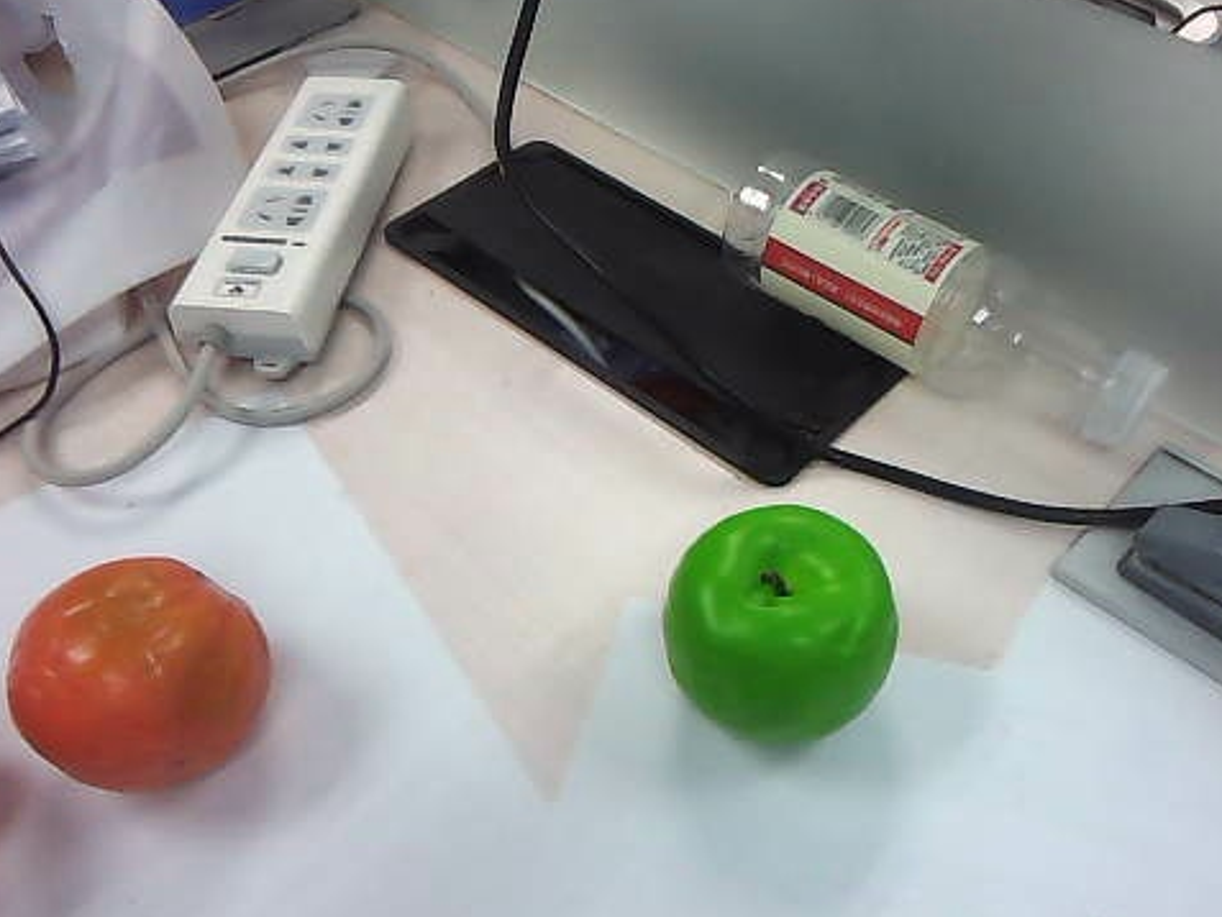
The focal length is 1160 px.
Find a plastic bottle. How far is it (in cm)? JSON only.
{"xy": [908, 288], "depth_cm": 49.8}
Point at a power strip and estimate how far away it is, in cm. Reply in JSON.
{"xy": [260, 295], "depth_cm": 51.0}
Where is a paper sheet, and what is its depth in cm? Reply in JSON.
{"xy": [856, 915], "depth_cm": 38.3}
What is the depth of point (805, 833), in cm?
40.1
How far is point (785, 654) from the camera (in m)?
0.37
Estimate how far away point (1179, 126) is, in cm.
43.6
